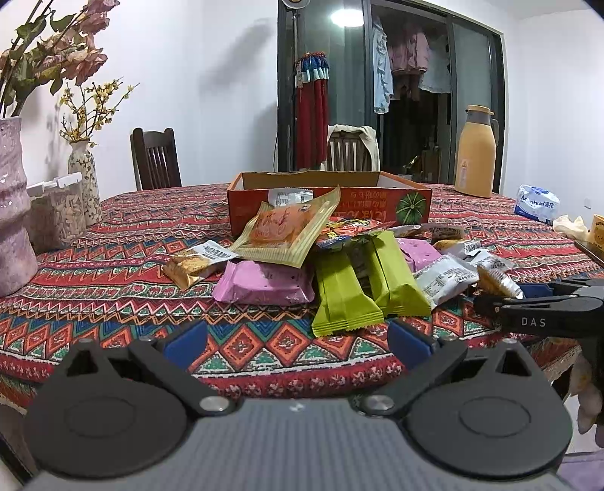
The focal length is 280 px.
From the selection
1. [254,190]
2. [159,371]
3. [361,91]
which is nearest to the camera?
[159,371]

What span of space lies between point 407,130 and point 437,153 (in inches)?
22.25

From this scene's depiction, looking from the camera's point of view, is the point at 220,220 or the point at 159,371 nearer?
the point at 159,371

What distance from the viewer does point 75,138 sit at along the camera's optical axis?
1.407 feet

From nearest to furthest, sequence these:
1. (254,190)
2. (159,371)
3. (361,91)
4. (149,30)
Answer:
(159,371)
(254,190)
(149,30)
(361,91)

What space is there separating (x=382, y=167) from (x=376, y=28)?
6.357 feet

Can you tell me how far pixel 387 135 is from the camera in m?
3.461

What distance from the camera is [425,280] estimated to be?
26.2cm

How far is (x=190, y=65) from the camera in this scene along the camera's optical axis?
56.69 inches

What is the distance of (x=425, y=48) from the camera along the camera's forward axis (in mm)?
2186

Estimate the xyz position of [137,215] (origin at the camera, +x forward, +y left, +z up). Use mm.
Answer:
(540, 349, 78)

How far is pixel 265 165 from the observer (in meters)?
2.069

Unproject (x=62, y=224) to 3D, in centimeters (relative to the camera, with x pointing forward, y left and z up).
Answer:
(37.0, 41.9, 4.9)

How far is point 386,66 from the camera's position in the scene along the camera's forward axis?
7.696ft

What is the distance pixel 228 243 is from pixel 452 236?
0.318m

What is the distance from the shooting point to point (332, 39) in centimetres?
185.5

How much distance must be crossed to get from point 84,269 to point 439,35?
3537 mm

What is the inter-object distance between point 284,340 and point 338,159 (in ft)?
5.887

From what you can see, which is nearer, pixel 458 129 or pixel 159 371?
pixel 159 371

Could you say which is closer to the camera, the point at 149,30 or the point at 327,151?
the point at 149,30

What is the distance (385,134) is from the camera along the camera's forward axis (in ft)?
11.313

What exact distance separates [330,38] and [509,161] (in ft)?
7.000

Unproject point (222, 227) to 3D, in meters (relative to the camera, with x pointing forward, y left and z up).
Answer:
(0.463, 0.127, 0.042)
